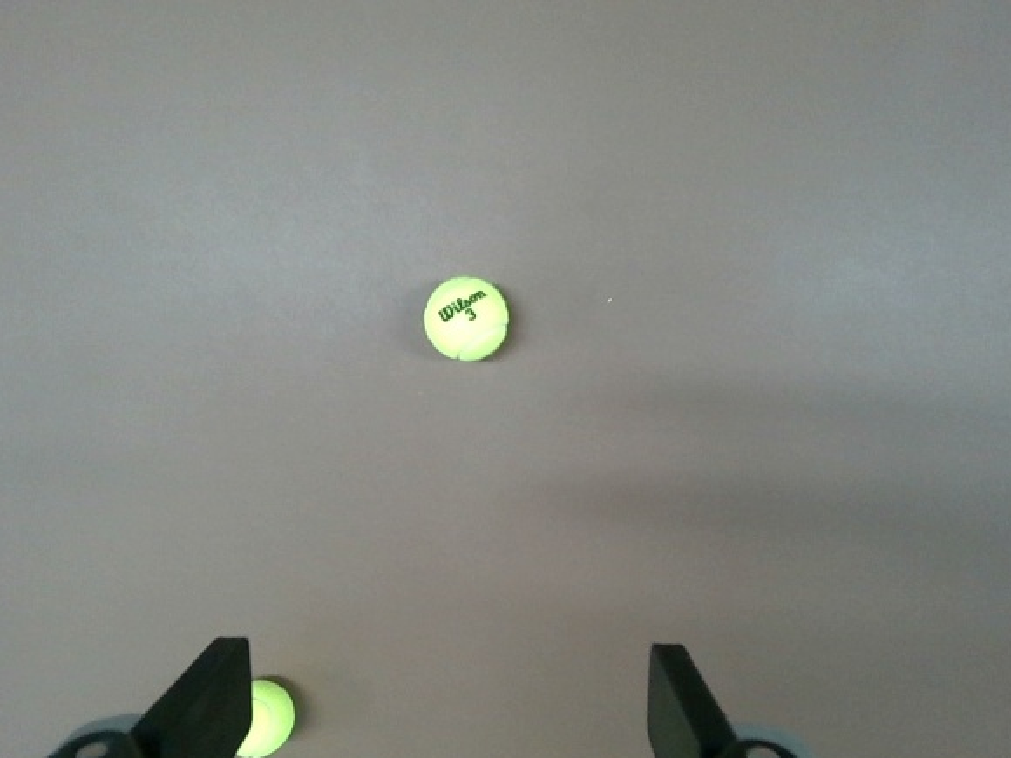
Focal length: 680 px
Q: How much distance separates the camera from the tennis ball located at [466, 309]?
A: roughly 528 millimeters
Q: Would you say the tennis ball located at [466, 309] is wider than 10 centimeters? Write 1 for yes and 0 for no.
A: 0
